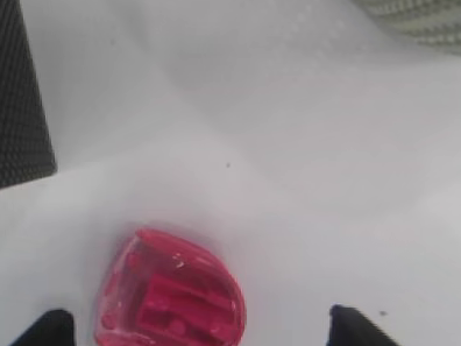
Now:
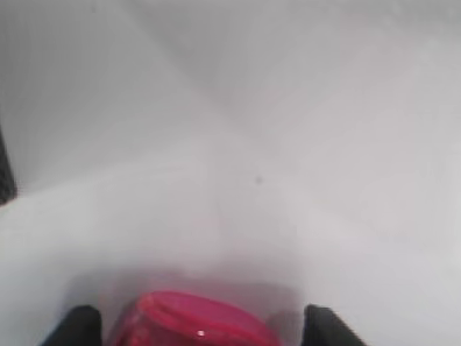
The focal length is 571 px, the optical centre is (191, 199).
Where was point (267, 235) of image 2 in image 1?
[232, 204]
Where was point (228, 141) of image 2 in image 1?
[205, 135]
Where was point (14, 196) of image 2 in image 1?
[54, 170]
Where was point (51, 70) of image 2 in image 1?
[82, 82]
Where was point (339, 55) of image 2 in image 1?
[285, 77]
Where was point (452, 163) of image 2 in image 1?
[366, 156]
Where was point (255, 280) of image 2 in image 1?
[223, 236]
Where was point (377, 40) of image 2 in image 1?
[312, 67]
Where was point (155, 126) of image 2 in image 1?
[153, 123]
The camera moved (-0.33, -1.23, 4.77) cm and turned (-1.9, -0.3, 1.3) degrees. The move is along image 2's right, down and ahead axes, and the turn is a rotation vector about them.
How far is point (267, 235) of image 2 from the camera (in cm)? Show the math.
Same point in image 1: (232, 204)
Lens distortion: small
Corrected for the turn = (232, 204) rotated by (1.9, 0.3, -1.3) degrees = (235, 184)
Parallax in y = 184 − 235 = -51 px
Pixels from centre = 184 − 199 = -15 px
Depth = (focal length × move down − pixels from centre × move ahead) / parallax = (571 × (-1.23) − (-15) × 4.77) / (-51) = (-702.33 − (-71.55)) / (-51) = -630.78 / (-51) = 12.4 cm
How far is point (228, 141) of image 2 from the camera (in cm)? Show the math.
Same point in image 1: (205, 135)
Lens distortion: small
Corrected for the turn = (205, 135) rotated by (1.9, 0.3, -1.3) degrees = (206, 115)
Parallax in y = 115 − 141 = -26 px
Pixels from centre = 115 − 199 = -84 px
Depth = (focal length × move down − pixels from centre × move ahead) / parallax = (571 × (-1.23) − (-84) × 4.77) / (-26) = (-702.33 − (-400.68)) / (-26) = -301.65 / (-26) = 11.6 cm
